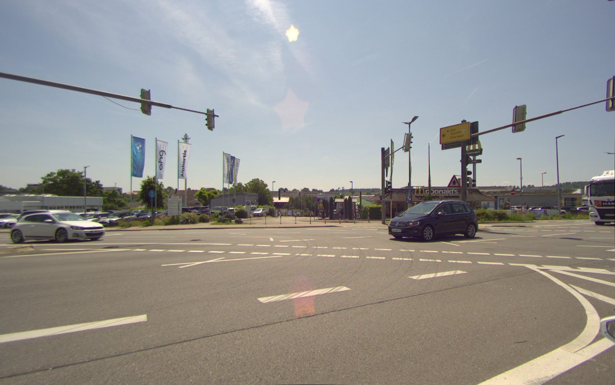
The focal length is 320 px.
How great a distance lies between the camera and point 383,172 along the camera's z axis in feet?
86.9

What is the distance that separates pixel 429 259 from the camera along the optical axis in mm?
7511

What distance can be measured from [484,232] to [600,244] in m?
4.52

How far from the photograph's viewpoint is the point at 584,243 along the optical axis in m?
11.0

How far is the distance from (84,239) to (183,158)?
66.1ft

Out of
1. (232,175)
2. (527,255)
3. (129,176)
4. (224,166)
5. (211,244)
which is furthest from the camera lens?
(232,175)

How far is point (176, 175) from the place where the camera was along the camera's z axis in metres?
31.5

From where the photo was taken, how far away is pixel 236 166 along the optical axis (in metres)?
43.7

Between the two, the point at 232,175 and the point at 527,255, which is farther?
the point at 232,175

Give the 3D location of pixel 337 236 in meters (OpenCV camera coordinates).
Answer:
(1.13, 1.64, 12.84)

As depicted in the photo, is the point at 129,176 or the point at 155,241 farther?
the point at 129,176

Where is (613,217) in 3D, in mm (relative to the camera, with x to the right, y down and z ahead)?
(20933, 1496, 21714)

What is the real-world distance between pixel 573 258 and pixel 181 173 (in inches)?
1259

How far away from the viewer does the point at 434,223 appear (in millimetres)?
12698

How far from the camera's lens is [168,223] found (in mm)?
26801

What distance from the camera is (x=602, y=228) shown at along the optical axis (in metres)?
16.6

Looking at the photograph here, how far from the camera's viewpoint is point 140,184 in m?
31.1

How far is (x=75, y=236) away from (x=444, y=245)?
15410mm

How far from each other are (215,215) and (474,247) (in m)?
31.9

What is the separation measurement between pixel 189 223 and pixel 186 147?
999 cm

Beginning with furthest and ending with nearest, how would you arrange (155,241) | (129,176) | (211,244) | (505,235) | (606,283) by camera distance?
(129,176), (505,235), (155,241), (211,244), (606,283)

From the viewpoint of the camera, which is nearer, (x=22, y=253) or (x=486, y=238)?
(x=22, y=253)

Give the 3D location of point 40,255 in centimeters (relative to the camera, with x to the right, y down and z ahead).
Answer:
(-705, 152, 826)
